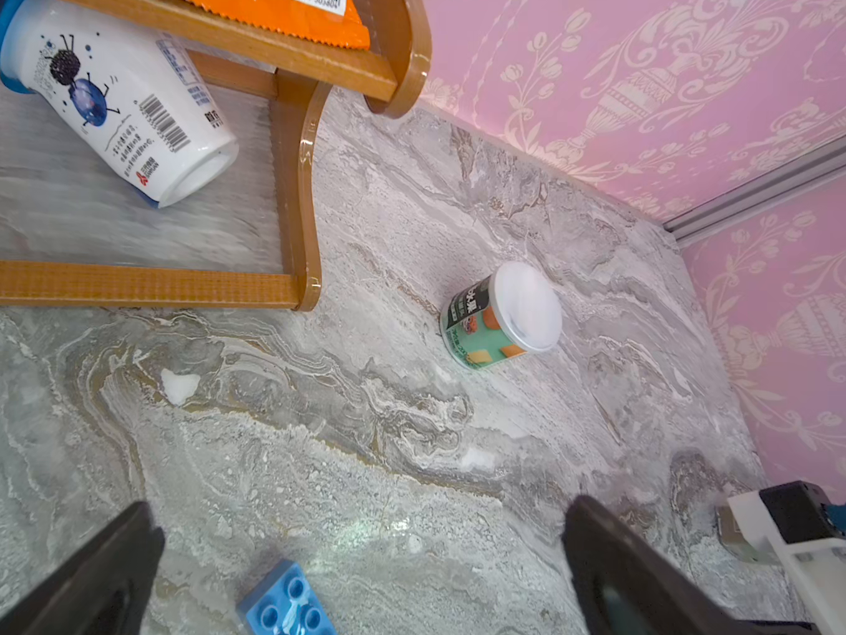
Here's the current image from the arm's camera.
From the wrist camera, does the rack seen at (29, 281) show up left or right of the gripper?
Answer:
left
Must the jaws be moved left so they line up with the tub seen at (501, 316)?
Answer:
no
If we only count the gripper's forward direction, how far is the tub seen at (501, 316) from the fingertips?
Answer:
approx. 195 millimetres
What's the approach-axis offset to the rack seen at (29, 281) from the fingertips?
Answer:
approx. 122 millimetres
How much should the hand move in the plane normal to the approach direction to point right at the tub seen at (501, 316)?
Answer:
right by 99 millimetres, down by 69 millimetres
